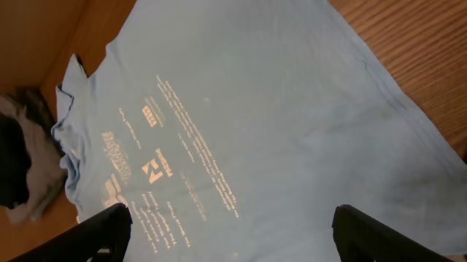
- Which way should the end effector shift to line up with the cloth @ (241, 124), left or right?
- right
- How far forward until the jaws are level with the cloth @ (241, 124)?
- 0.237 m
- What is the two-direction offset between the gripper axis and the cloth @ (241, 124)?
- 0.012 m right, 0.061 m down
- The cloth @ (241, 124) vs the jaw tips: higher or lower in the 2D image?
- higher
